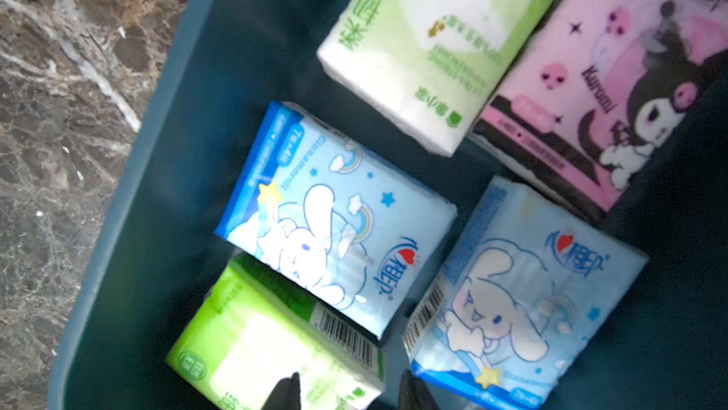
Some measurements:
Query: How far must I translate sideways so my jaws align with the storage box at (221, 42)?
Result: 31 mm left.
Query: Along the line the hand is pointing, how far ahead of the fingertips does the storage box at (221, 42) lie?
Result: Approximately 28 mm.
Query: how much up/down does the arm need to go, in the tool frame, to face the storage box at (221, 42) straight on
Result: 82 mm up.
